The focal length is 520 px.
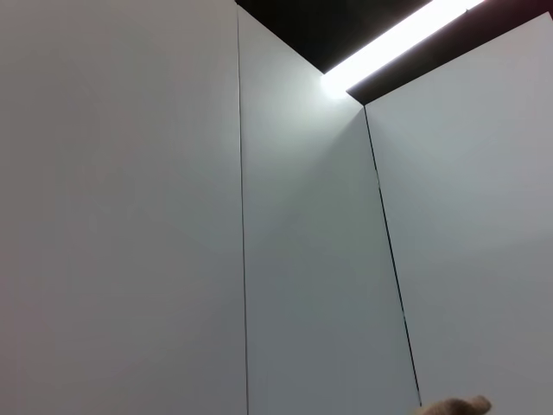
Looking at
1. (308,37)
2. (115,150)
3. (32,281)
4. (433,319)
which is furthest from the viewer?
(308,37)

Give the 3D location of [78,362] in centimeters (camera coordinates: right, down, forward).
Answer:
(-17.5, 13.9, 48.2)

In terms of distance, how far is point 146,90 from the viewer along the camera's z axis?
0.69m

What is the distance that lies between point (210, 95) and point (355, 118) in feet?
1.63

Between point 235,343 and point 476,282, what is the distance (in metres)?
0.50

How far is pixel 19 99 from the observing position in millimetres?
540

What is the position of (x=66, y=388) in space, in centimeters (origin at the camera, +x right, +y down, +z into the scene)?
(-17.8, 15.7, 46.6)

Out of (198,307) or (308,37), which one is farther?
(308,37)

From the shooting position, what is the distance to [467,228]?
975mm

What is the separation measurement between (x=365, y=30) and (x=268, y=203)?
2.69 metres

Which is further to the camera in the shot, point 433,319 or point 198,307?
point 433,319

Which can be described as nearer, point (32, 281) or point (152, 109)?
point (32, 281)

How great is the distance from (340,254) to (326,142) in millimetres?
243

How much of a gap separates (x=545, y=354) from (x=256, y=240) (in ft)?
1.58

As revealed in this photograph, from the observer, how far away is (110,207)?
1.882ft

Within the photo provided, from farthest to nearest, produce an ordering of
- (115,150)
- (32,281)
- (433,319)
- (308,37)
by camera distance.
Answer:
1. (308,37)
2. (433,319)
3. (115,150)
4. (32,281)

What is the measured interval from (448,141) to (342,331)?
1.535 ft

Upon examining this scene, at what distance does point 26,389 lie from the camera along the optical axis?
44.1 cm

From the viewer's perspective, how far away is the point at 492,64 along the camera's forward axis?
103.6 centimetres

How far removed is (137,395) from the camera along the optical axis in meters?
0.51

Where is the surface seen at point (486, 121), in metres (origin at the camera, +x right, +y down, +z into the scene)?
(0.411, -0.168, 1.010)

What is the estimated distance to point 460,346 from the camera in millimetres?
915

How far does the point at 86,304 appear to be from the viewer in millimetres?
510
